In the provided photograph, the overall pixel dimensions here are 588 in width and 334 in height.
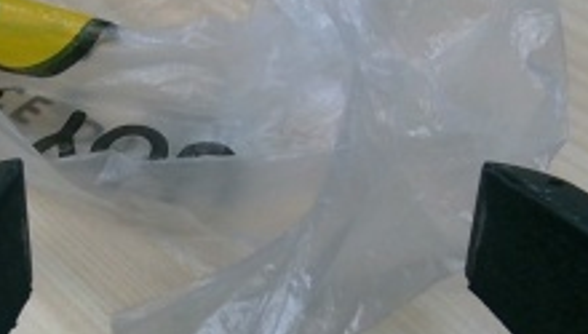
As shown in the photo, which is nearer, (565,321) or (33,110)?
(565,321)

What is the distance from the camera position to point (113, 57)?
194mm

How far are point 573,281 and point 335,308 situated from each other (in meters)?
0.123

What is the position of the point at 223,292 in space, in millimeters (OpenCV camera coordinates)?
(-24, 41, 190)

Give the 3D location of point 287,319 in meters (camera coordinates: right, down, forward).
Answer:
(-0.003, 0.050, 0.193)

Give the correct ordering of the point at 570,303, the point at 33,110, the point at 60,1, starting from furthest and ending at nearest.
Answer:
the point at 60,1 → the point at 33,110 → the point at 570,303

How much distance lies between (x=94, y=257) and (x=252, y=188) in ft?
0.213

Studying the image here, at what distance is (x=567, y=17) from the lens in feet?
0.914

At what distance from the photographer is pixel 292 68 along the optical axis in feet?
0.771

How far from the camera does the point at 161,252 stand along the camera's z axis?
8.29 inches

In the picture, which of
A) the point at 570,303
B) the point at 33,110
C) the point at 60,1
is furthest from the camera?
the point at 60,1

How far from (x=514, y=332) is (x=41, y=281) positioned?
164 millimetres

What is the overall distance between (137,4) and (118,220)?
0.106 metres

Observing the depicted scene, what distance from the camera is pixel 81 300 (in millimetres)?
199

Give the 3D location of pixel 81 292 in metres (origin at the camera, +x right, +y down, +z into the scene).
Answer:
(-0.077, 0.046, 0.200)

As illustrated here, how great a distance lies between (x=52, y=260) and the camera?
20.4 centimetres

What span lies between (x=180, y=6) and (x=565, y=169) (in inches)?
6.81

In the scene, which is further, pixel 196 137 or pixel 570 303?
pixel 196 137

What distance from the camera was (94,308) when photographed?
0.199 m

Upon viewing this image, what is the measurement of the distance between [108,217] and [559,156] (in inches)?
7.01

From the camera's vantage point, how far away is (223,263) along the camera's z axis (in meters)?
0.213

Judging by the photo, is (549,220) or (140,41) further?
(140,41)

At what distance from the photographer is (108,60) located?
0.637 ft
